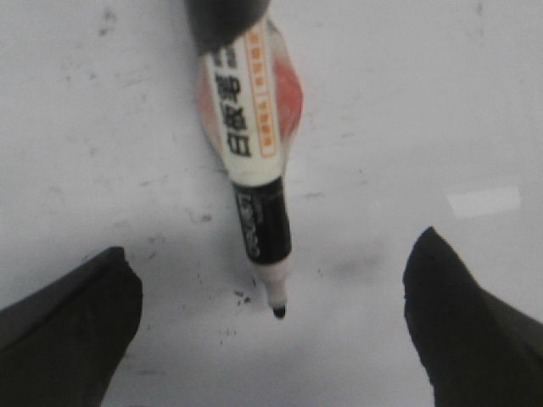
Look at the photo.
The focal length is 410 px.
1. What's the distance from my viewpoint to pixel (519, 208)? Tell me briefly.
Pixel (519, 208) is at a depth of 0.147 m.
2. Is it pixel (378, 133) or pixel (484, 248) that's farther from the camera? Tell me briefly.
Given pixel (378, 133) and pixel (484, 248), the farther one from the lens is pixel (484, 248).
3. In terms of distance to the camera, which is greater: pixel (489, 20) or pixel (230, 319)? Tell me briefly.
Of pixel (489, 20) and pixel (230, 319), the one with the larger depth is pixel (230, 319).
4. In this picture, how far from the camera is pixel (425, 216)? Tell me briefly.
Pixel (425, 216) is at a depth of 0.148 m.
